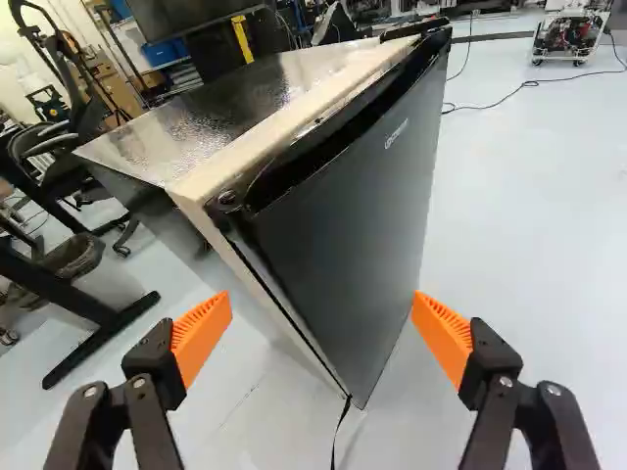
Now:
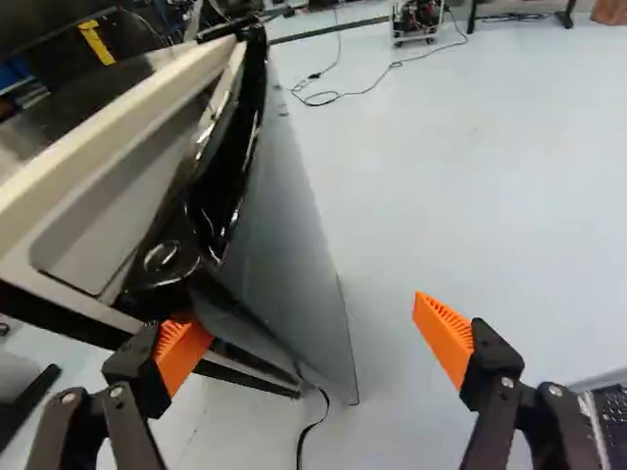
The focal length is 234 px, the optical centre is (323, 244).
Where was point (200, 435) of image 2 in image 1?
[255, 394]
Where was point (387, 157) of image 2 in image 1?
[501, 181]
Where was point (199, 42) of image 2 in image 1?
[382, 40]
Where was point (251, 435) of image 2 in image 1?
[299, 414]
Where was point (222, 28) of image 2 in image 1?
[405, 28]
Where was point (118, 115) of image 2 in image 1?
[337, 94]
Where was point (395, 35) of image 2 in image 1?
[536, 53]
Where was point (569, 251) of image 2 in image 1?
out of view
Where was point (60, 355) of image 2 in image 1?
[162, 285]
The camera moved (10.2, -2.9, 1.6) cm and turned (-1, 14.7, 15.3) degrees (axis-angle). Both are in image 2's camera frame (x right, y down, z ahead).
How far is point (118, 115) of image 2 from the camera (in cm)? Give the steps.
In image 1: (337, 94)
Lens distortion: small
With the camera's turn undone = (337, 94) rotated by (1, -14.7, -15.3) degrees = (234, 92)
Disparity in x = 234 - 118 = 116 px
Pixels from centre = 234 - 323 = -89 px
Depth = (focal length · move right - pixels from centre · move ahead) / disparity = (234 · 10.2 - (-89) · 1.6) / 116 = (2386.8 - (-142.4)) / 116 = 2529.2 / 116 = 21.8 cm
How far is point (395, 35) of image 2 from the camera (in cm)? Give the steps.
In image 1: (536, 53)
Lens distortion: too large to triangulate
Depth by eye ≈ 246.7 cm
